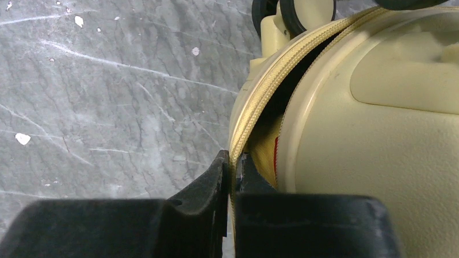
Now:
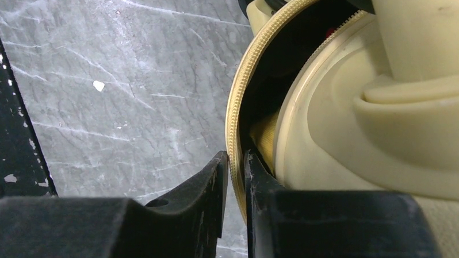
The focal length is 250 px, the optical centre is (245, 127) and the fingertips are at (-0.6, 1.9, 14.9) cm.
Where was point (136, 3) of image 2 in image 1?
[75, 52]
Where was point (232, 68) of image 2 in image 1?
[180, 123]
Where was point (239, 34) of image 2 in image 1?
[189, 90]
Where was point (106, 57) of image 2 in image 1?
[34, 108]
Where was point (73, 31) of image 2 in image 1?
out of view
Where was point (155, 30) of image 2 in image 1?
[97, 82]
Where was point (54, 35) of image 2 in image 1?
out of view
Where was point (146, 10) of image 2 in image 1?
[87, 60]
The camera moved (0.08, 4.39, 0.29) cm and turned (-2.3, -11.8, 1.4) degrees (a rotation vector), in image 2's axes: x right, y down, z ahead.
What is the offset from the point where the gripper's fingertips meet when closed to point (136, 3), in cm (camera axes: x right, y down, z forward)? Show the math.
Same point in image 1: (75, 52)
Lens distortion: small
Without the rotation = (75, 52) rotated by (2.3, 11.8, -1.4) degrees = (139, 53)
Parallax in y = 53 − 3 = 50 px
Pixels from centre = 53 − 127 = -74 px
Depth = (focal length × move down − pixels from centre × move ahead) / parallax = (250 × 4.39 − (-74) × 0.29) / 50 = (1097.5 − (-21.46)) / 50 = 1118.96 / 50 = 22.4 cm
Right of the camera ≈ -9.9 cm
Down from the camera ≈ -11.2 cm
Offset = (right, down, depth) − fingertips = (-9.9, -11.2, 22.4) − (-0.6, 1.9, 14.9) = (-9.3, -13.1, 7.5) cm
Would closing now pinch that exact spot? no
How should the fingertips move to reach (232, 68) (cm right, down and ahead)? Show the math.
Same point in image 1: (180, 123)
Lens distortion: small
Without the rotation = (180, 123) rotated by (2.3, 11.8, -1.4) degrees = (233, 114)
Parallax in y = 114 − 68 = 46 px
Pixels from centre = 114 − 127 = -13 px
Depth = (focal length × move down − pixels from centre × move ahead) / parallax = (250 × 4.39 − (-13) × 0.29) / 46 = (1097.5 − (-3.77)) / 46 = 1101.27 / 46 = 23.9 cm
Right of the camera = (x − centre x) × depth / focal length = (232 − 245) × 23.9 / 250 = -1.2 cm
Down from the camera = (y − centre y) × depth / focal length = (68 − 127) × 23.9 / 250 = -5.6 cm
Offset = (right, down, depth) − fingertips = (-1.2, -5.6, 23.9) − (-0.6, 1.9, 14.9) = (-0.6, -7.5, 9.0) cm
Would closing now pinch that exact spot? no
